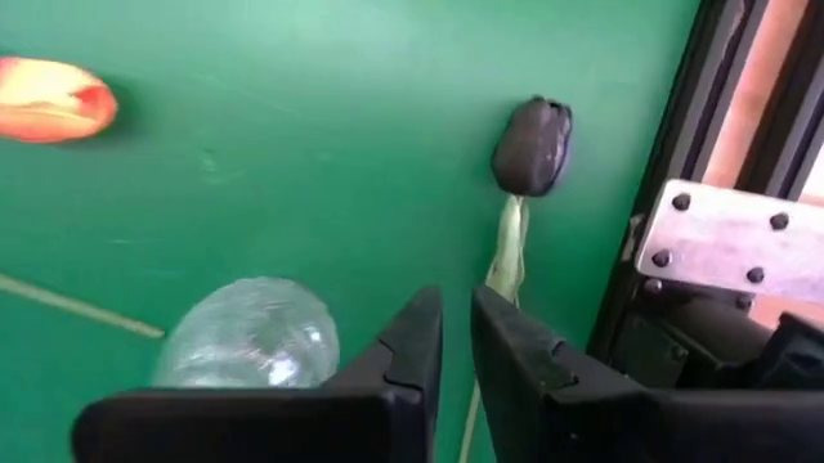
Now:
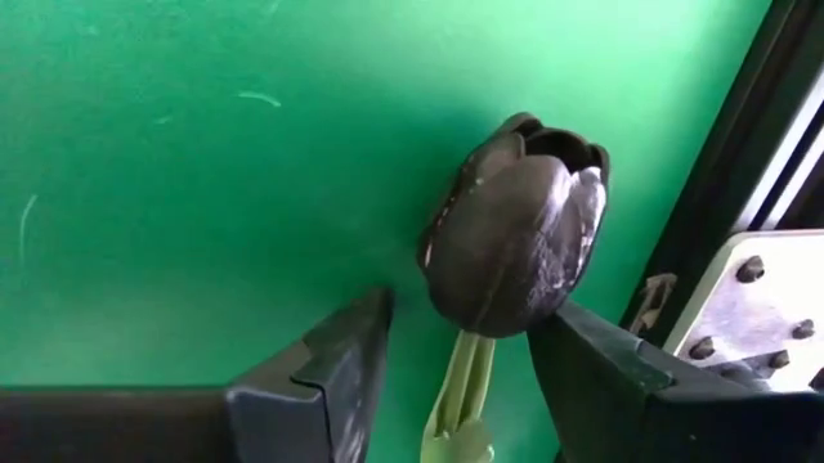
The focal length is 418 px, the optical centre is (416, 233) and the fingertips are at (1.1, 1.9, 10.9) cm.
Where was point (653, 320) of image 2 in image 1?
[633, 246]
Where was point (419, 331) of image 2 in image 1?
[479, 210]
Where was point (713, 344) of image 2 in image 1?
[670, 257]
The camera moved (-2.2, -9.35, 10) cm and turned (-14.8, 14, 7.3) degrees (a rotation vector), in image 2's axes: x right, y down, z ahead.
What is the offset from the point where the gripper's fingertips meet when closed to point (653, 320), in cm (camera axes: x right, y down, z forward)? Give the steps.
Same point in image 1: (633, 246)
Lens distortion: small
Without the rotation = (633, 246) rotated by (14.8, -14, -7.3) degrees = (514, 120)
Disparity in y = 120 - 320 = -200 px
Pixels from centre = 120 - 233 = -113 px
Depth = (focal length · move down - pixels from centre · move ahead) / disparity = (418 · (-9.35) - (-113) · 10) / (-200) = (-3908.3 - (-1130)) / (-200) = -2778.3 / (-200) = 13.9 cm
Right of the camera = (x - centre x) · depth / focal length = (653 - 416) · 13.9 / 418 = 7.9 cm
Down from the camera = (y - centre y) · depth / focal length = (320 - 233) · 13.9 / 418 = 2.9 cm
From the fingertips = (right, down, depth) - fingertips = (7.9, 2.9, 13.9) - (1.1, 1.9, 10.9) = (6.8, 1.0, 3.0) cm
Would the fingertips close on that exact spot? no
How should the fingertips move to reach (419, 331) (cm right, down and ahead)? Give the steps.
Same point in image 1: (479, 210)
Lens distortion: small
Without the rotation = (479, 210) rotated by (14.8, -14, -7.3) degrees = (366, 96)
Disparity in y = 96 - 331 = -235 px
Pixels from centre = 96 - 233 = -137 px
Depth = (focal length · move down - pixels from centre · move ahead) / disparity = (418 · (-9.35) - (-137) · 10) / (-235) = (-3908.3 - (-1370)) / (-235) = -2538.3 / (-235) = 10.8 cm
Right of the camera = (x - centre x) · depth / focal length = (419 - 416) · 10.8 / 418 = 0.1 cm
Down from the camera = (y - centre y) · depth / focal length = (331 - 233) · 10.8 / 418 = 2.5 cm
From the fingertips = (right, down, depth) - fingertips = (0.1, 2.5, 10.8) - (1.1, 1.9, 10.9) = (-1.0, 0.6, -0.1) cm
Would the fingertips close on that exact spot? yes
